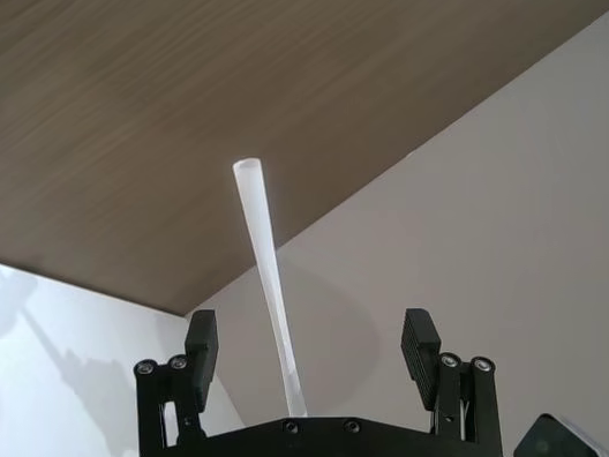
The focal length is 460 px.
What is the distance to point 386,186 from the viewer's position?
0.75 meters

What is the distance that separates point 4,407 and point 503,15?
2.203 ft

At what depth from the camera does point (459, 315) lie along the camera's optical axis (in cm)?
66.0

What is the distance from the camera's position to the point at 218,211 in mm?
577

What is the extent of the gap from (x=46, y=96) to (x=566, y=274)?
0.65 metres

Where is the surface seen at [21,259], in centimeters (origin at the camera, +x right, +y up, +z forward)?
(-28.0, -3.0, 43.9)

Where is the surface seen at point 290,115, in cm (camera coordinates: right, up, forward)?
(-1.6, 12.3, 49.7)

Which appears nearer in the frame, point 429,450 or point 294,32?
point 429,450

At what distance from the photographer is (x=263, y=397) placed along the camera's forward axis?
0.70m

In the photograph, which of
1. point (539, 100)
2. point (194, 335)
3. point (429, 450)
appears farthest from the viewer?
point (539, 100)

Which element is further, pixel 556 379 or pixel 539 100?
pixel 539 100

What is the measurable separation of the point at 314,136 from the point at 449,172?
27.6cm

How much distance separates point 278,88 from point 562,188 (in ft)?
1.52

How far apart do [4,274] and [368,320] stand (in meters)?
0.48

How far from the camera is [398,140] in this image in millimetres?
695

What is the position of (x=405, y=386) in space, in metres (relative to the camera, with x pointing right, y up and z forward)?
(0.145, -0.226, 0.652)

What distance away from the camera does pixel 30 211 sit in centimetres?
39.5

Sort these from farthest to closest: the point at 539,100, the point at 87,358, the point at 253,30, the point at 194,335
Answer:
the point at 539,100, the point at 87,358, the point at 253,30, the point at 194,335

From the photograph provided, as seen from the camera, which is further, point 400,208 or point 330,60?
point 400,208

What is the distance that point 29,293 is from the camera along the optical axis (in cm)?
41.9

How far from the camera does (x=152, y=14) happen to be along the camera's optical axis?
313 millimetres

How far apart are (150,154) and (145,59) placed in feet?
0.35

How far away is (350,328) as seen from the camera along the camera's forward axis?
697 mm
